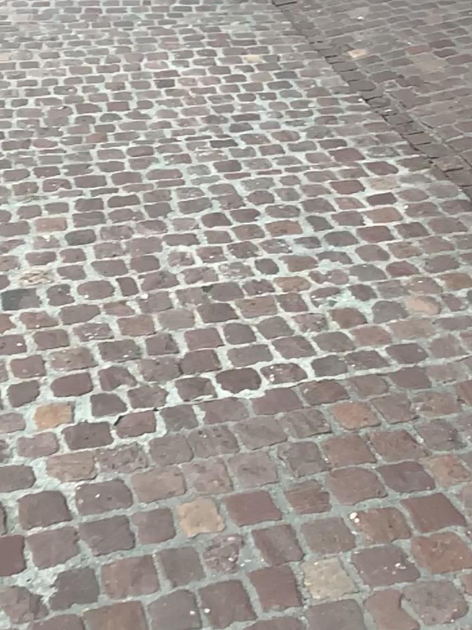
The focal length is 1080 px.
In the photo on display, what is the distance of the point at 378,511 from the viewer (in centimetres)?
218

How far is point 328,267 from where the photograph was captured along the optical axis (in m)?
3.04

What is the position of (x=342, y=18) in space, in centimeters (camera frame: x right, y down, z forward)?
(50, -137, 497)

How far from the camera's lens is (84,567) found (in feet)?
6.70

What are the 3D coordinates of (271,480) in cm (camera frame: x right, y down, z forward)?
(7, 34, 226)

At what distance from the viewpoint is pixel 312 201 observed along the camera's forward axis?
340cm

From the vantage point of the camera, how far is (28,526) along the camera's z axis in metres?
2.13

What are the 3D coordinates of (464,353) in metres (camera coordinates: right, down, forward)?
(0.55, 0.09, 2.66)

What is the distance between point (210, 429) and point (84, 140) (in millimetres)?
1741

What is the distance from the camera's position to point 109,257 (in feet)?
10.1

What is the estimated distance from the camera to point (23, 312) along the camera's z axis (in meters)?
2.82

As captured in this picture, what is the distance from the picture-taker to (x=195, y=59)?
4552 mm

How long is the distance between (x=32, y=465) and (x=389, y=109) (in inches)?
90.5

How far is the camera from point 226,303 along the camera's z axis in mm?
2861
